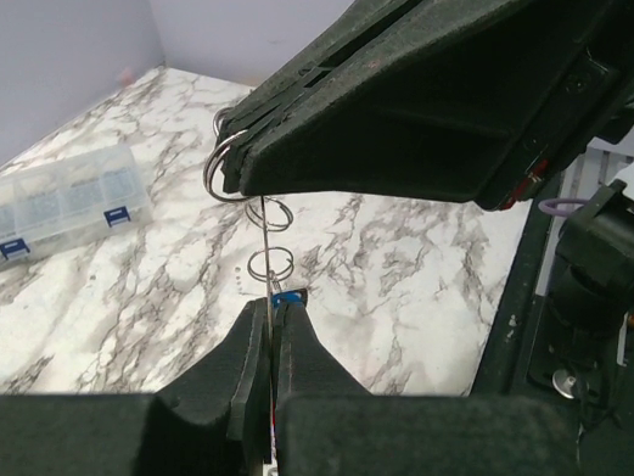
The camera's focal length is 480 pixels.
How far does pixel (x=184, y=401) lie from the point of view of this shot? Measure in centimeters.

approx. 7.1 cm

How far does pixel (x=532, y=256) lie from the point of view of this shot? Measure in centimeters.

approx. 55.4 cm

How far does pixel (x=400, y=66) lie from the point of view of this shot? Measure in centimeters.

approx. 11.0 cm

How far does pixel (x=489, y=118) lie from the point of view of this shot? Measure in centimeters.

approx. 13.4 cm

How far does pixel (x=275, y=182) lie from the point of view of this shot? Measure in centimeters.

approx. 11.8 cm

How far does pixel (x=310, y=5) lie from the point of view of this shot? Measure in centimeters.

approx. 73.9 cm

